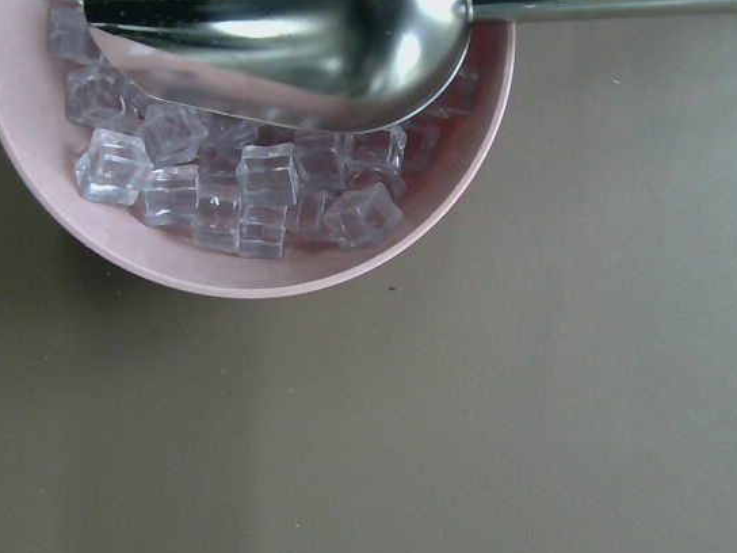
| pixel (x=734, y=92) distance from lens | 341 mm |
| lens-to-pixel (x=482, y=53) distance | 251 mm |
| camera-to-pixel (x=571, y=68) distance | 336 mm |
